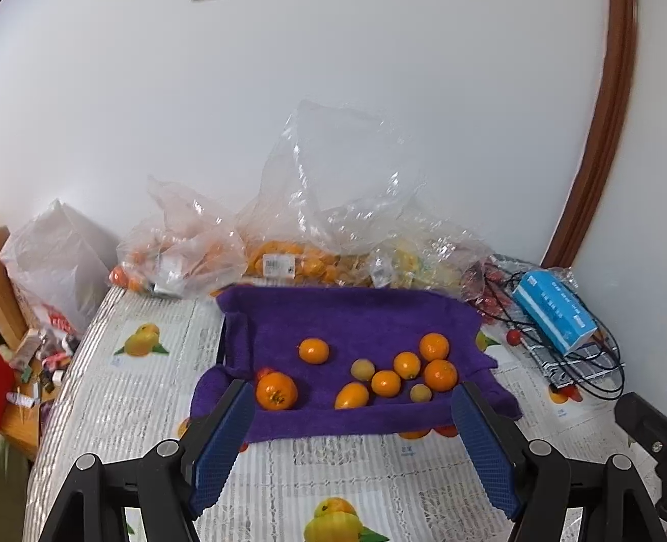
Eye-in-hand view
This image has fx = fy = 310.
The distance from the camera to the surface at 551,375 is 36.6 cm.
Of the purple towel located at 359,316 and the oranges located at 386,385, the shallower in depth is the oranges.
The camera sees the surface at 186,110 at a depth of 45.1 cm.
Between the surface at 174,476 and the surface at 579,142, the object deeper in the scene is the surface at 579,142.
